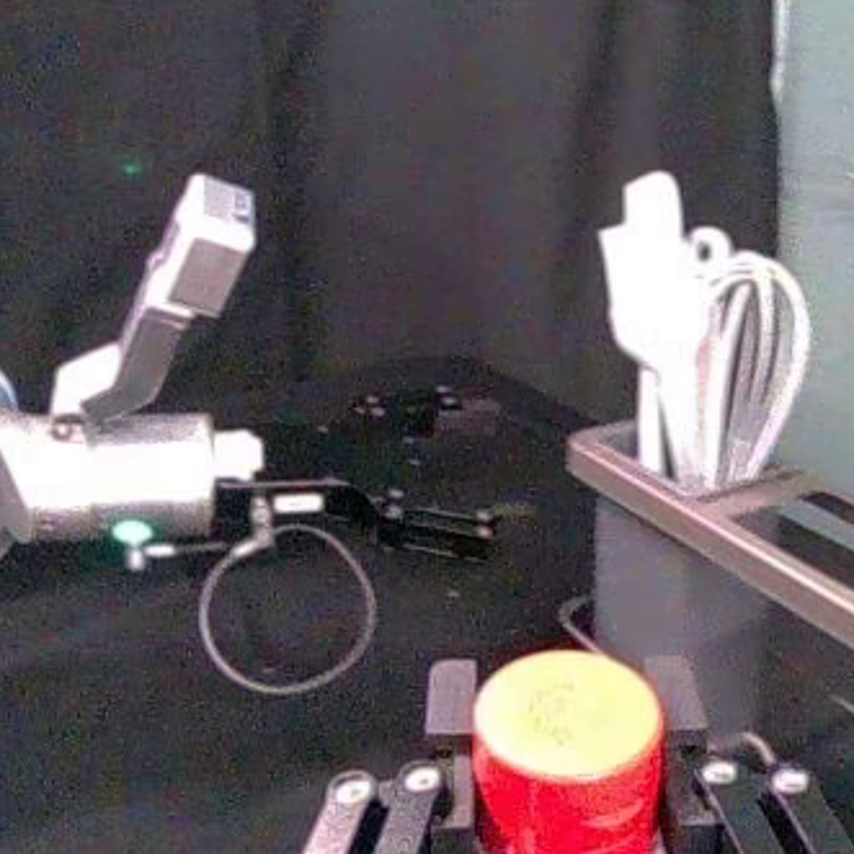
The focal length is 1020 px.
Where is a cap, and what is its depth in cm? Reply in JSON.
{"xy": [568, 770], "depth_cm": 14.1}
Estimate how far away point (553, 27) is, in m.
0.93
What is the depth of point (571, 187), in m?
0.98
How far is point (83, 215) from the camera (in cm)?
82.1
